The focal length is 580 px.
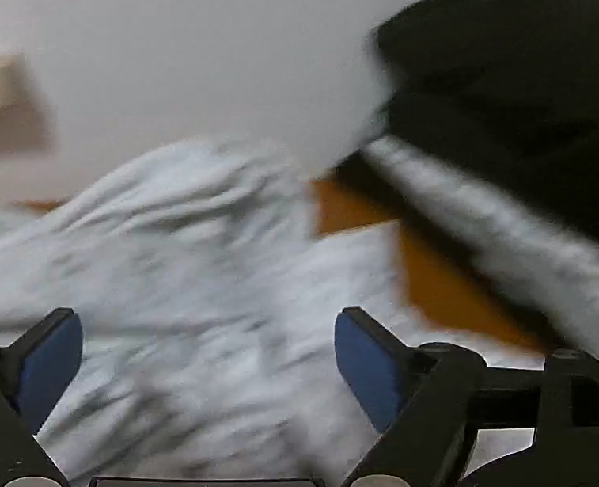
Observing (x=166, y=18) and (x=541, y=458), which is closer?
(x=541, y=458)

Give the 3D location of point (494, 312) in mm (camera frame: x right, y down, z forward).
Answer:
(111, 40, 322)

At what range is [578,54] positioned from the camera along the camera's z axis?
0.334 meters

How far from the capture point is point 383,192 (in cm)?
41.7

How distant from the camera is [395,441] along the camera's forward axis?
72mm

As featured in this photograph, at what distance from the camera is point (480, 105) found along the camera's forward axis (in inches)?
14.96

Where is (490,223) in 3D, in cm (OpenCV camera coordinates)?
(11.5, -1.0, 33.9)

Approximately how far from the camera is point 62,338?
115mm

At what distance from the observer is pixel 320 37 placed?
1.465 feet

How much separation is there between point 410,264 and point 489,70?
138mm

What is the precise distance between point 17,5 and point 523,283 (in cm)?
35.1

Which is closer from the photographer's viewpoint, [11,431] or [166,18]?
[11,431]

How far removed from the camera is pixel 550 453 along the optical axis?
0.066m

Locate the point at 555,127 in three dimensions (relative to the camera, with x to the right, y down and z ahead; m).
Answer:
(0.162, -0.067, 0.338)

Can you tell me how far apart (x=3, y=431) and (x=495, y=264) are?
307 mm

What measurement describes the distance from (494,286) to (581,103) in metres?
0.122

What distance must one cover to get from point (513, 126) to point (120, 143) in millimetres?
272

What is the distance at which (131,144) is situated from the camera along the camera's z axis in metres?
0.407

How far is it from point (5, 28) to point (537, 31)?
0.354 m

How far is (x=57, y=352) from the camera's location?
0.111m
